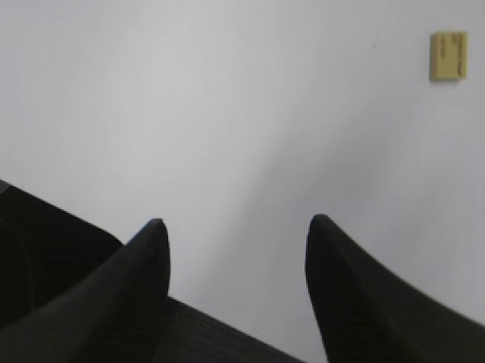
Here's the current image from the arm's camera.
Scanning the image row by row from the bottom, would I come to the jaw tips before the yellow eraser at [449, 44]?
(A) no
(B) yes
B
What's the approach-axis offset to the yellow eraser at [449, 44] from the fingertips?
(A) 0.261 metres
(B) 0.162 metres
B
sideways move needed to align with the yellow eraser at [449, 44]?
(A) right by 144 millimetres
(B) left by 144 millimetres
A
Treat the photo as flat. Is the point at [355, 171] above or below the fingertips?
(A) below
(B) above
B
